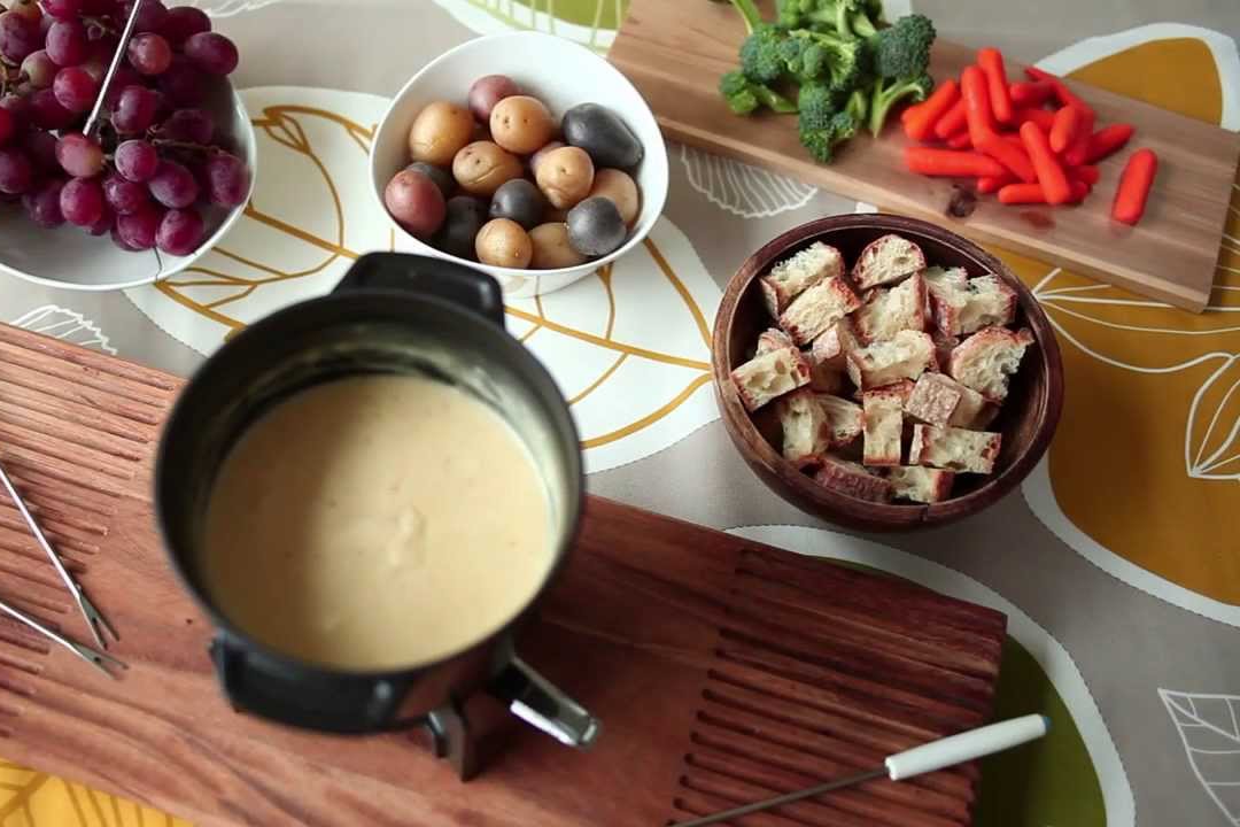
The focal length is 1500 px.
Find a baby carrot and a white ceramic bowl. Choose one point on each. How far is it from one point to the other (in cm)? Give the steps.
Baby carrot: pixel (951, 163), depth: about 86.8 cm
White ceramic bowl: pixel (74, 241), depth: about 84.8 cm
Offset across the image: about 50.4 cm
Depth offset = 86.8 - 84.8 = 2.0 cm
Total distance = sqrt(offset across the image^2 + depth offset^2) = sqrt(50.4^2 + 2.0^2) = 50.4 cm
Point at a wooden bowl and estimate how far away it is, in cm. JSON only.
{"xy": [1013, 417], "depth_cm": 77.7}
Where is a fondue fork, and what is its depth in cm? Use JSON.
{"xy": [908, 763], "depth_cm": 69.7}
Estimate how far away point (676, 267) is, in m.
0.869
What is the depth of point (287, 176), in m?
0.891
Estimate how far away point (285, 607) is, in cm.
62.8
